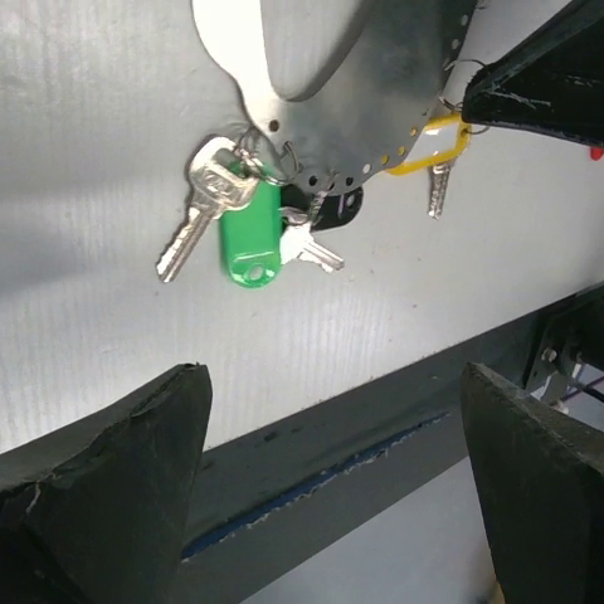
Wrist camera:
If a detector's box slid from the yellow-tagged key at pixel (423, 149) onto the green-tagged key at pixel (251, 227) by mistake, did it slide left or right?
A. right B. left
Answer: B. left
Pushing it away from the image centre, which direction does the plain silver key at pixel (194, 220) go: right or left?
A. left B. right
Answer: A. left
If the black-tagged key at pixel (332, 208) is towed to the left on screen, is it being pulled toward the plain silver key at pixel (194, 220)?
A. yes B. no
Answer: A. yes
